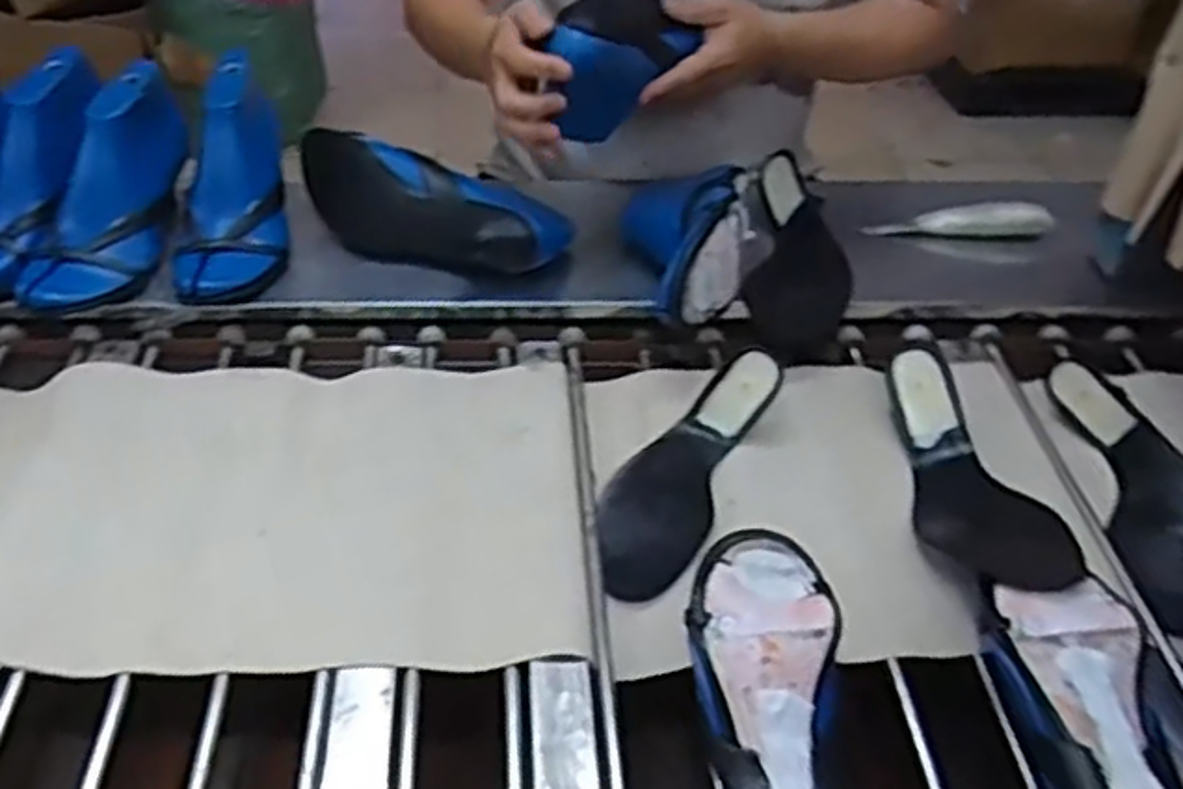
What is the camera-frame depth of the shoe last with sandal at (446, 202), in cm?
103.9
